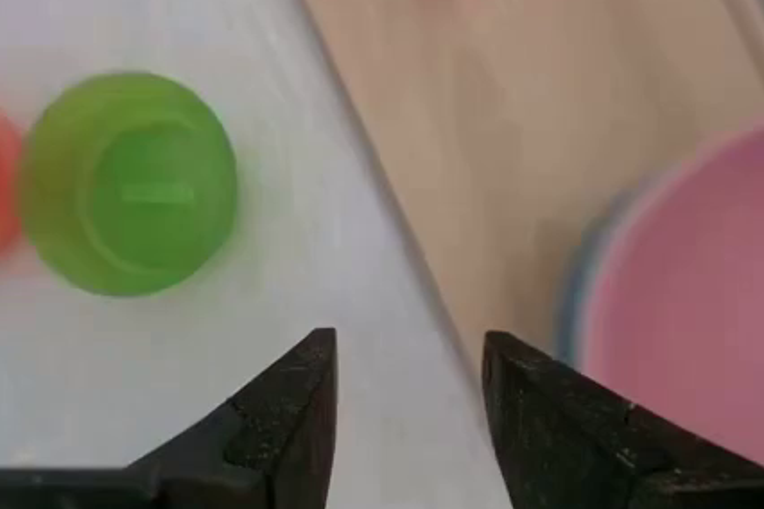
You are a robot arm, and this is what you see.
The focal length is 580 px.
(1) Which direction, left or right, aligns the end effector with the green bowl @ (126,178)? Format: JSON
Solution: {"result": "left"}
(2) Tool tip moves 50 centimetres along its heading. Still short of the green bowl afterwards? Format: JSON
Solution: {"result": false}
